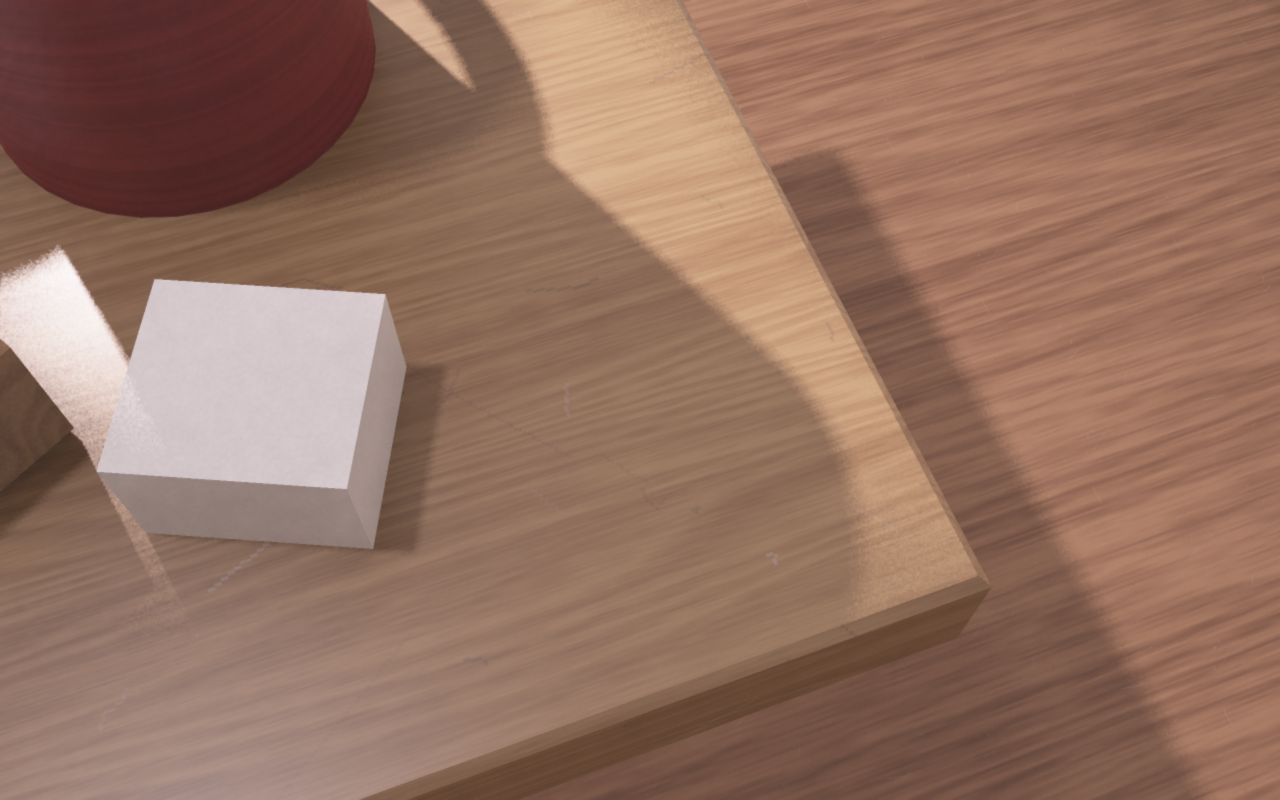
Question: Please tell me the depth of the block at (257, 414) as seen from the camera.
1: 30.2 cm
2: 13.5 cm
3: 45.0 cm
4: 20.2 cm
Answer: 4

Question: I'd like the distance from the camera to the spot at pixel (253, 482).
1: 19.6 cm
2: 10.5 cm
3: 5.6 cm
4: 3.0 cm
Answer: 1

Question: I'd like the distance from the camera to the spot at pixel (163, 487).
1: 5.1 cm
2: 20.0 cm
3: 12.7 cm
4: 8.0 cm
Answer: 2

Question: depth of the spot at pixel (97, 187)
1: 5.5 cm
2: 14.8 cm
3: 9.0 cm
4: 24.2 cm
Answer: 4

Question: Next, the distance between the block at (257, 414) and the spot at pixel (99, 301).
1: 2.7 cm
2: 5.8 cm
Answer: 2

